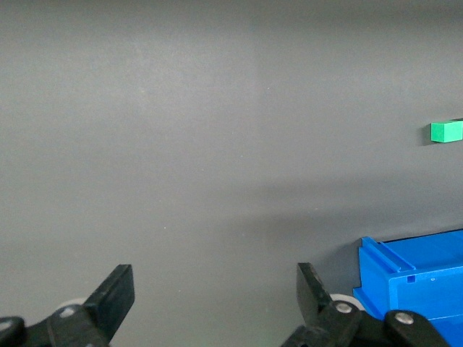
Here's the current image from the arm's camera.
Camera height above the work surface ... 54cm.
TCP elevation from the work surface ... 39cm.
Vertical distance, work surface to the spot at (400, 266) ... 12cm.
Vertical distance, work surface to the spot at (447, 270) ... 14cm.
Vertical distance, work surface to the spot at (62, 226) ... 0cm.
